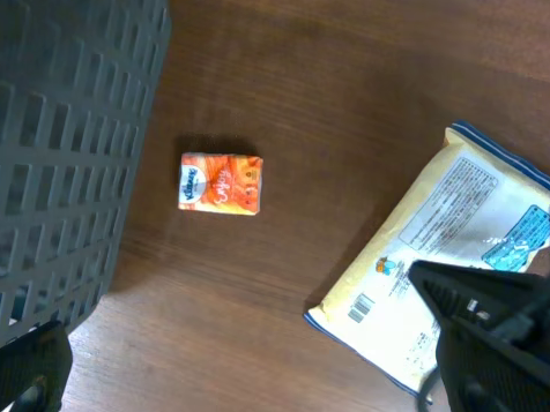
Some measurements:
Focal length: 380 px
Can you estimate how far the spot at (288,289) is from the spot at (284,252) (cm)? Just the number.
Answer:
4
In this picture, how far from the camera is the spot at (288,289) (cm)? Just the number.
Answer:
37
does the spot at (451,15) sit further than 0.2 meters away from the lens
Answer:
Yep.
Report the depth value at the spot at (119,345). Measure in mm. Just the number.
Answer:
390
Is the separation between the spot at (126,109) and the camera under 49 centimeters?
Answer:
Yep.
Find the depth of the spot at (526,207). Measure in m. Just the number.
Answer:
0.31
